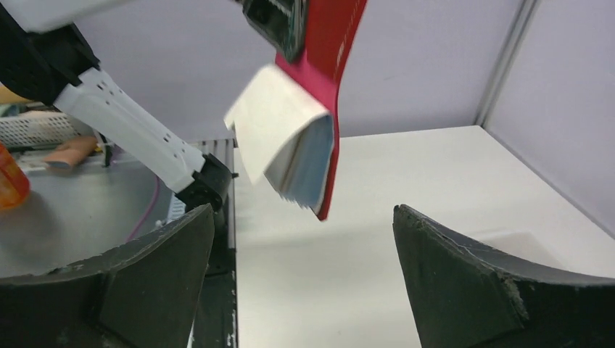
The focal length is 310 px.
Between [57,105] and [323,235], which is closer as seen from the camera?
[57,105]

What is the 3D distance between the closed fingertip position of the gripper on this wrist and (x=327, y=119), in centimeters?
5.6

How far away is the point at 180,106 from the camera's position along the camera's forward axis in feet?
2.473

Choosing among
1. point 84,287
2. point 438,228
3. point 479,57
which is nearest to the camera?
point 84,287

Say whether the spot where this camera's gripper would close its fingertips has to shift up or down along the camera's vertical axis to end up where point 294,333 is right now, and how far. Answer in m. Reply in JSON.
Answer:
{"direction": "down", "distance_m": 0.210}

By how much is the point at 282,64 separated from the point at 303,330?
379 mm

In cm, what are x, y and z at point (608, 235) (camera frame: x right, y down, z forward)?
(57.8, 11.5, 59.6)

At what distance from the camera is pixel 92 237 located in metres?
0.575

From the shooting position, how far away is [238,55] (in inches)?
27.63

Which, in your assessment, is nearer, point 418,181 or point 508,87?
point 418,181

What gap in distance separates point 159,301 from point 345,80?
75.8 cm

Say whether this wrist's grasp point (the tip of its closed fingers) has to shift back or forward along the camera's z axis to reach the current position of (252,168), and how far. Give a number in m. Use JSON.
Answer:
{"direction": "forward", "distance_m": 0.037}

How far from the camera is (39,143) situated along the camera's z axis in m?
0.775

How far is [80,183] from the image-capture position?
68.7cm

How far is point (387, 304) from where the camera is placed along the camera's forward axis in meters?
0.480

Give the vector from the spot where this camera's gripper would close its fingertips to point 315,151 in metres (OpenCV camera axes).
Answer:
(0.007, -0.031, 0.037)

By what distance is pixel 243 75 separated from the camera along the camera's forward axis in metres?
0.732

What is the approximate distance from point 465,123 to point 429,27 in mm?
336

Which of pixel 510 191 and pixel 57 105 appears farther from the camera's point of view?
pixel 510 191

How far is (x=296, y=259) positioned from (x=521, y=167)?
23.37 inches

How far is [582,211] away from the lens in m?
0.646

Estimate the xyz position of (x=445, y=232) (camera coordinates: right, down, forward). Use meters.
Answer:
(0.047, 0.019, 0.105)

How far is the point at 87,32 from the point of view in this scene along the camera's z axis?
622 millimetres

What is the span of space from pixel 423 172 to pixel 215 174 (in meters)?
0.476

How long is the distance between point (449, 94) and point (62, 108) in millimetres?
859

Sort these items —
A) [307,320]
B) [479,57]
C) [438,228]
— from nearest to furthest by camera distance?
[438,228] < [307,320] < [479,57]

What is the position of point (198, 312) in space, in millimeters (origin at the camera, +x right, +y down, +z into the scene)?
(-161, 206, 466)
